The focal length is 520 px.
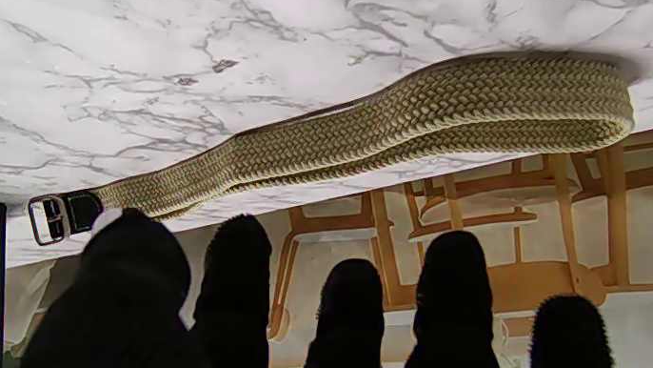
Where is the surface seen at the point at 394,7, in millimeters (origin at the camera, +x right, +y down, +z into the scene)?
(28, -71, 216)

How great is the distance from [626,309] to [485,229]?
17.4 centimetres

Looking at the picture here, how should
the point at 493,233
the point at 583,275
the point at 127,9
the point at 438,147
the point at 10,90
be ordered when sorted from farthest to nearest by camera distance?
the point at 493,233, the point at 583,275, the point at 438,147, the point at 10,90, the point at 127,9

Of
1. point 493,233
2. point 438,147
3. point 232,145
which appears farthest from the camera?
point 493,233

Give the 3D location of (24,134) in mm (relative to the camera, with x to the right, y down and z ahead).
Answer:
(-179, -29, 310)

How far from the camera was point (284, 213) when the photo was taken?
75.0 cm

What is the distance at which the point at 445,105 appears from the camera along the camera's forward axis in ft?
0.849

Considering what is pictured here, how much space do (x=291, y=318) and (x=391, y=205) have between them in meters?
0.206

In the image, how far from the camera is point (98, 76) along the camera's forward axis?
0.250m

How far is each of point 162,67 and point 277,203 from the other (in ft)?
0.969

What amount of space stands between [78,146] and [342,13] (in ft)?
0.681

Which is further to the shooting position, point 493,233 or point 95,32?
point 493,233

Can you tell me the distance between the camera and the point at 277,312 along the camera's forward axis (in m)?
0.710

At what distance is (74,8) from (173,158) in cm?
18.1

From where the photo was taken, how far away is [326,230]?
2.366 feet

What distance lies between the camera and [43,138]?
0.319 meters

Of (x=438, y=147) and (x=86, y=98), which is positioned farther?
(x=438, y=147)

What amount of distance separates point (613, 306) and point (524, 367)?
0.118m

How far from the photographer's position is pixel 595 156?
0.612 meters

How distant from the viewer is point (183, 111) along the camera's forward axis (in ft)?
0.976

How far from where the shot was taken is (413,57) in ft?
0.848

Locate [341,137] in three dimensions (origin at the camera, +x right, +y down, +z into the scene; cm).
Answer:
(0.8, -2.6, 29.9)
